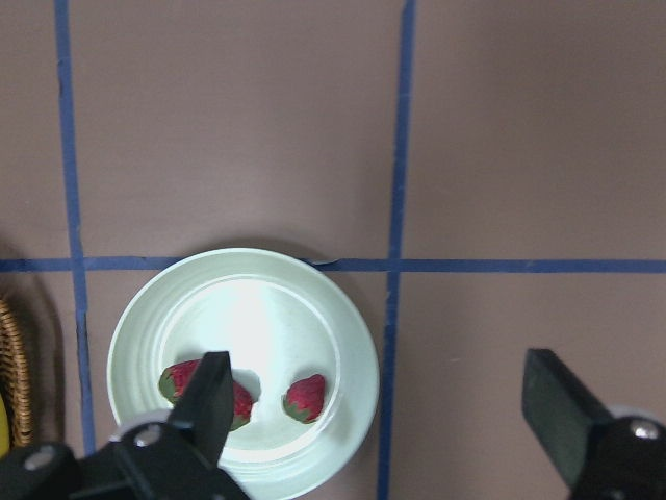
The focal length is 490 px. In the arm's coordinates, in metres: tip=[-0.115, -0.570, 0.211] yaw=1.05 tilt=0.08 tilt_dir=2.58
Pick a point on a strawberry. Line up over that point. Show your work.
Strawberry: pixel (304, 398)
Where the gripper would land: (362, 266)
Gap right in the image ≈ -0.042 m
Gap up in the image ≈ -0.090 m
Image right, in the arm's axes = (cos(yaw), sin(yaw)) = (cos(1.05), sin(1.05)) = (0.498, 0.867)
Image up, in the arm's axes = (-sin(yaw), cos(yaw)) = (-0.867, 0.498)
Move = gap right × image right + gap up × image up = -0.042 × (0.498, 0.867) + (-0.090) × (-0.867, 0.498) = (0.057, -0.081) m
Target = tip + move = (-0.115, -0.570) + (0.057, -0.081) = (-0.058, -0.651) m
Length of the move = √(0.057² + (-0.081)²) = 0.099 m
Lined up already (within 0.02 m)? 0.099 ≥ 0.02, so no
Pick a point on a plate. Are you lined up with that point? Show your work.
Plate: pixel (255, 304)
Where the gripper would land: (362, 266)
Gap right in the image ≈ -0.079 m
Gap up in the image ≈ -0.028 m
Image right, in the arm's axes = (cos(yaw), sin(yaw)) = (cos(1.05), sin(1.05)) = (0.498, 0.867)
Image up, in the arm's axes = (-sin(yaw), cos(yaw)) = (-0.867, 0.498)
Move = gap right × image right + gap up × image up = -0.079 × (0.498, 0.867) + (-0.028) × (-0.867, 0.498) = (-0.015, -0.082) m
Target = tip + move = (-0.115, -0.570) + (-0.015, -0.082) = (-0.130, -0.652) m
Length of the move = √((-0.015)² + (-0.082)²) = 0.083 m
Lined up (within 0.02 m)? 0.083 ≥ 0.02, so no
